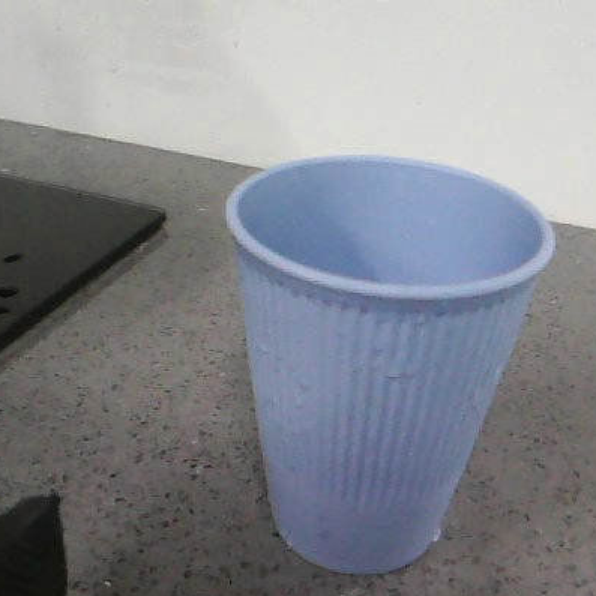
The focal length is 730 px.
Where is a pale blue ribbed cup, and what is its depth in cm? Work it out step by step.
Location: (389, 269)
Edge pixels: (379, 157), (437, 536)
Size in the image = sqrt((437 - 379)^2 + (536 - 157)^2) = 383 px
Actual size: about 11.5 cm
Depth = focal length * actual size / size in the image = 730 * 11.5 / 383 = 21.9 cm
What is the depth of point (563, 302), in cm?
37.7
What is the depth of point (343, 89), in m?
0.46
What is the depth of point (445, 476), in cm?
20.0
